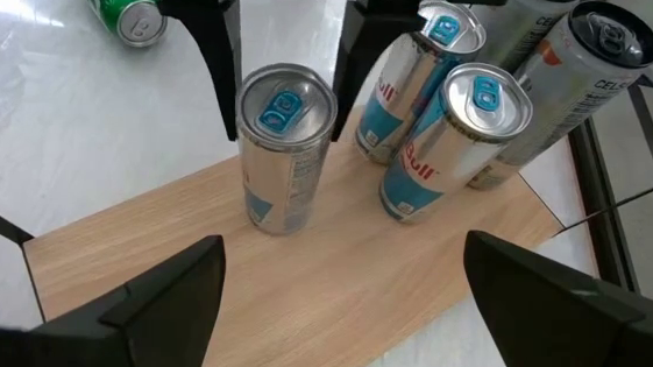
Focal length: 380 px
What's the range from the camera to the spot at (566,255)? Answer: 0.387 m
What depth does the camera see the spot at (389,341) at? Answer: 0.272 m
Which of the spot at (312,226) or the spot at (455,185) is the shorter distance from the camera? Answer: the spot at (455,185)
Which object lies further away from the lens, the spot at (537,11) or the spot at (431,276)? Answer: the spot at (431,276)
